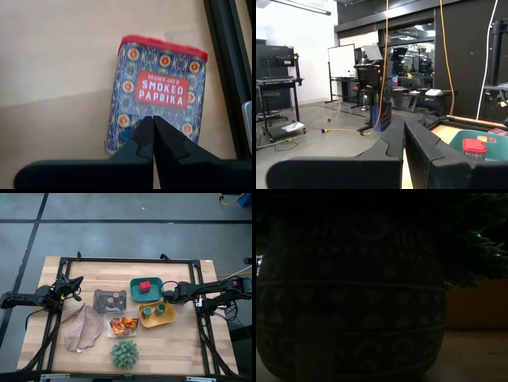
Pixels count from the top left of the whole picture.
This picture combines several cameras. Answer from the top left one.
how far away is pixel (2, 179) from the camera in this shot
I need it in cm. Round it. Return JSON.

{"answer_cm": 14}

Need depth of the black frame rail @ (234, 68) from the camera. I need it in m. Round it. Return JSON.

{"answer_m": 0.15}

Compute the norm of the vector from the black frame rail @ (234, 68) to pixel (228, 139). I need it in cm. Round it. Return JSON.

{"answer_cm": 7}

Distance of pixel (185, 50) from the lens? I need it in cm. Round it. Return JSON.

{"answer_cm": 12}

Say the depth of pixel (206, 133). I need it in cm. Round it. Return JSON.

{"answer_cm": 17}

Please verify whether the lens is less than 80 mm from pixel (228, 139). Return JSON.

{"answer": false}

